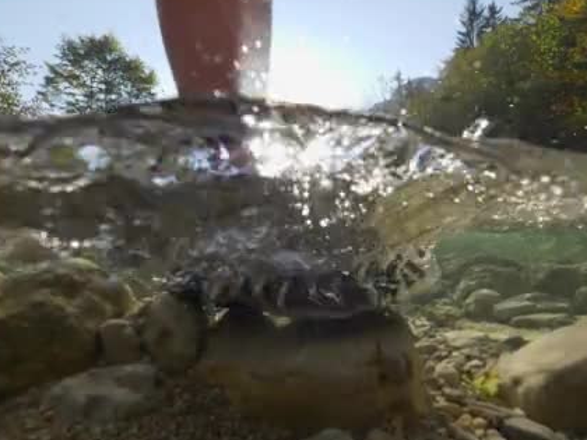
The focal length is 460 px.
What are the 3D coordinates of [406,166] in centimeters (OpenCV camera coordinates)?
(49, -23, 199)

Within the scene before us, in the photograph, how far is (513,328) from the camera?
4775mm

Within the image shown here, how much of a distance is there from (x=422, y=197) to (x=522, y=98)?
15811 millimetres

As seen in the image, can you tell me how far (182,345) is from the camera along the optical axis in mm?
2193

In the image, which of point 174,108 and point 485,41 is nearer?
point 174,108

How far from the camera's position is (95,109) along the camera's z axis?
1.81 meters

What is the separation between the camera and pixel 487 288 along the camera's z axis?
23.2 feet

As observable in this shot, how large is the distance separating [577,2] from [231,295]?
17.4 meters

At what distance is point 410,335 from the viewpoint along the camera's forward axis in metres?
2.13

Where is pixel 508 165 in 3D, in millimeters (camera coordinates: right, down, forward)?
(989, -251, 2081)

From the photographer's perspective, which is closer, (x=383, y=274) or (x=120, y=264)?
(x=383, y=274)

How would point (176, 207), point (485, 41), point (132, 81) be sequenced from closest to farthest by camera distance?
point (176, 207)
point (485, 41)
point (132, 81)

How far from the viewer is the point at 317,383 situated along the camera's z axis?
6.13ft

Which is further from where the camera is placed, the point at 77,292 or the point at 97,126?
the point at 77,292

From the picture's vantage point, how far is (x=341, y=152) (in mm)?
1939

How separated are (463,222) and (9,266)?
15.3 ft

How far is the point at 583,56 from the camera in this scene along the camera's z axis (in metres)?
14.6

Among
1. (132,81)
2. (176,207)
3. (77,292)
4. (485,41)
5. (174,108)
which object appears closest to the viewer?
(174,108)

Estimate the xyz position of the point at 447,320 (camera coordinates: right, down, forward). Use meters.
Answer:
(1.78, 1.16, 5.25)

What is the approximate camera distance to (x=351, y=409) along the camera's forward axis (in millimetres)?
1850

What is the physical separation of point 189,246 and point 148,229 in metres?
0.22

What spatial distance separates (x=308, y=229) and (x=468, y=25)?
45.2 metres

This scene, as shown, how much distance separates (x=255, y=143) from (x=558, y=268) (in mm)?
7021
